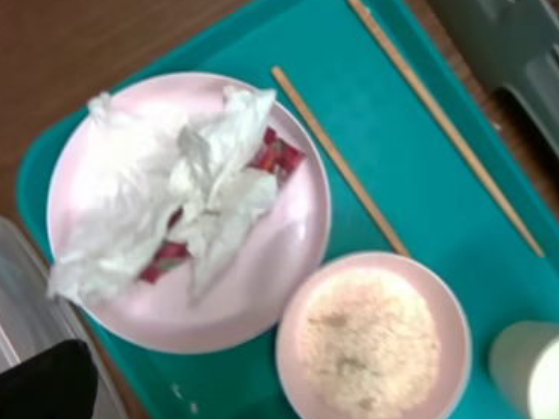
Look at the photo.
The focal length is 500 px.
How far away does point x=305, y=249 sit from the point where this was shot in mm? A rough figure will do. It's about 346 mm away.
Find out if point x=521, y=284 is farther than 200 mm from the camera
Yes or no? yes
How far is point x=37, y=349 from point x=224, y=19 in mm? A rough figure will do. I get 250 mm.
